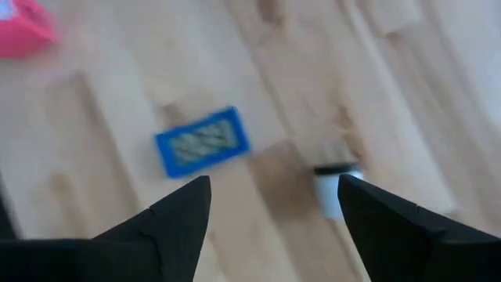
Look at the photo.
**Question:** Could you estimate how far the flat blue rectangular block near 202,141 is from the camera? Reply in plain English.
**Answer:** The camera sees the flat blue rectangular block near 202,141 at a depth of 7.3 in.

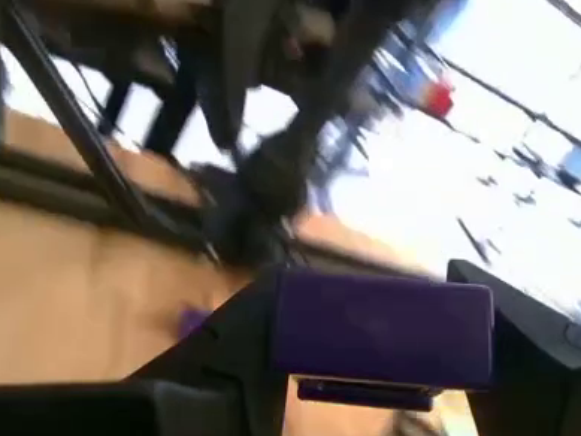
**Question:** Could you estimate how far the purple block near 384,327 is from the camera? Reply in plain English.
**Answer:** The camera sees the purple block near 384,327 at a depth of 2.9 in.

